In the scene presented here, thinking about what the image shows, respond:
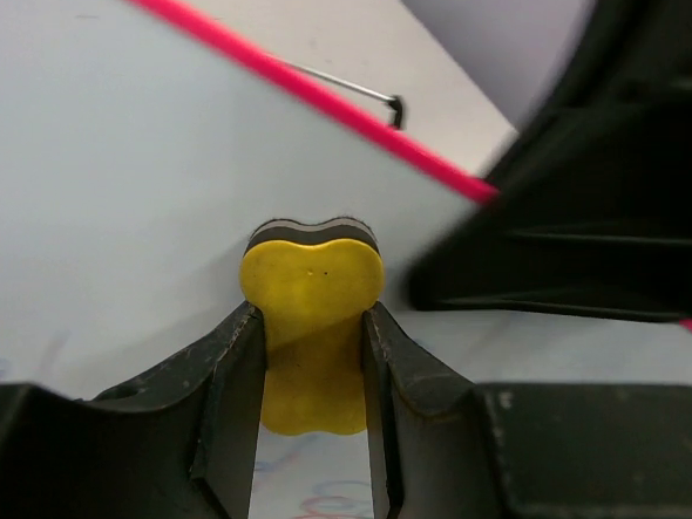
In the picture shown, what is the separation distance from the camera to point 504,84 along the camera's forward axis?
1.927 ft

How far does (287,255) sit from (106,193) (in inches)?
2.24

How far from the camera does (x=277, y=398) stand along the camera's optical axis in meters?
0.140

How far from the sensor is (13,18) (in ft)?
0.360

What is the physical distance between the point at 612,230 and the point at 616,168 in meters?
0.018

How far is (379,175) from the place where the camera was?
0.425 ft

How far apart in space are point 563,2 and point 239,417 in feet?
1.880

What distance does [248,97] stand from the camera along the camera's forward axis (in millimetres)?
119

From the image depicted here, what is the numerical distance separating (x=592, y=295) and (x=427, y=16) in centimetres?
57.0

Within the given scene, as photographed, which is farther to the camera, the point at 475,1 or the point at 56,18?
the point at 475,1

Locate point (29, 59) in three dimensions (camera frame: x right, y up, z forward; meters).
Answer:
(-0.081, 0.051, 0.114)

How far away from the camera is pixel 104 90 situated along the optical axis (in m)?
0.118

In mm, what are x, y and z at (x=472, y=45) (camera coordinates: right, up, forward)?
(160, 273, 587)

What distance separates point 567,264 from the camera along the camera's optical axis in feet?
0.444

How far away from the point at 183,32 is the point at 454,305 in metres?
0.107

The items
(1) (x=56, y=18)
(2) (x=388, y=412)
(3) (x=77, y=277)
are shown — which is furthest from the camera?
(3) (x=77, y=277)

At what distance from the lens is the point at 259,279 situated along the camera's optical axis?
12.6cm

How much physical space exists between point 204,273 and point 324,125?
0.189ft

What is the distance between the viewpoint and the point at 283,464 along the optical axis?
18.2cm

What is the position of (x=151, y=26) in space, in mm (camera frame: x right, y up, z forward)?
(-48, 57, 110)

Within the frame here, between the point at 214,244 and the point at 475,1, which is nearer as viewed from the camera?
the point at 214,244

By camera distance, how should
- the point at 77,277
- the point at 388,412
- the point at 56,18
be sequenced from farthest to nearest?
the point at 77,277 > the point at 56,18 > the point at 388,412
